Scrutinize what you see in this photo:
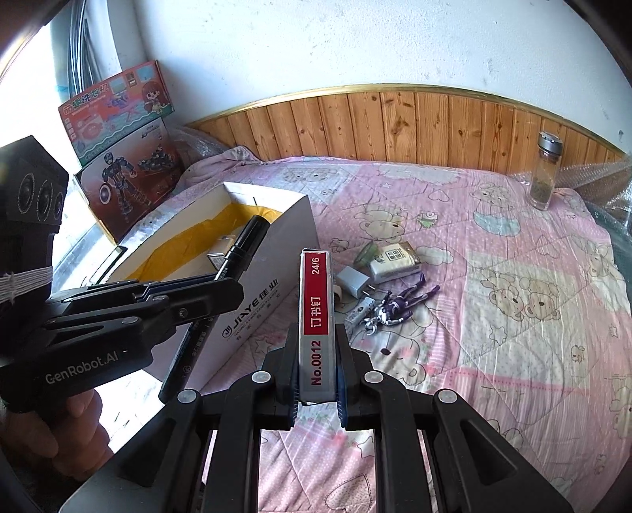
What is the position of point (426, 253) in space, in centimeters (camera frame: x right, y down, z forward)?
(18.2, -2.4, 37.0)

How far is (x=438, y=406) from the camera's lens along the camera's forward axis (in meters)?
0.061

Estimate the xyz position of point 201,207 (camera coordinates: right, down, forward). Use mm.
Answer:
(-221, -116, 423)

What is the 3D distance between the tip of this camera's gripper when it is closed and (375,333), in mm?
186

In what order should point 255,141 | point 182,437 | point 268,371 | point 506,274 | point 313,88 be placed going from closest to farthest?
point 182,437 → point 268,371 → point 506,274 → point 313,88 → point 255,141

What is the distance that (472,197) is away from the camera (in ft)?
1.480

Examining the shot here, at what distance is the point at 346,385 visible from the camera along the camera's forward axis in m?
0.075

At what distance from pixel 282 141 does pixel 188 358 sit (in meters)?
0.777

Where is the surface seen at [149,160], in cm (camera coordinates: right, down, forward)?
(-65.9, -42.5, 72.9)

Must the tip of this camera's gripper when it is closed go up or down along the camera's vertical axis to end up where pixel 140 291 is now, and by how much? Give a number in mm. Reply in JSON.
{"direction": "up", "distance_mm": 22}

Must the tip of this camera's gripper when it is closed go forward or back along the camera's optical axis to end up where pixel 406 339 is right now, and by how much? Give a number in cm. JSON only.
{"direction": "forward", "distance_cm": 14.7}

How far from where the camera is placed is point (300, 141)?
27.92 inches

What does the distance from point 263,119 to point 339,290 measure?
2.195 feet

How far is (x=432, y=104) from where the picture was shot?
18.31 inches

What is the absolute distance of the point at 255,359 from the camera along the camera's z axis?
0.981 ft

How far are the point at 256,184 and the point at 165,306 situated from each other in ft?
2.170

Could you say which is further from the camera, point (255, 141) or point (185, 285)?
point (255, 141)

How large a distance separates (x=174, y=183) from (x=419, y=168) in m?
0.932

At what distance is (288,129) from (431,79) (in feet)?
1.532

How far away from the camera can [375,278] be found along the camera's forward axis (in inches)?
13.35

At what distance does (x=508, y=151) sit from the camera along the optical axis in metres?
0.443

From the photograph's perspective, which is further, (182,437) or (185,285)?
(185,285)

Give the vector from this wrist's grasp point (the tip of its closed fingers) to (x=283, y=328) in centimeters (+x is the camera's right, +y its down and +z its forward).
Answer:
(-4.6, 4.8, 20.0)

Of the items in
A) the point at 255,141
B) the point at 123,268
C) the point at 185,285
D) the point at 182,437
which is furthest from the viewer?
the point at 255,141

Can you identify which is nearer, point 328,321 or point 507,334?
point 328,321

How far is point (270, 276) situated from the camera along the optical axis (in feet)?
1.048

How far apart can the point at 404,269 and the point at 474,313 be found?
0.121 m
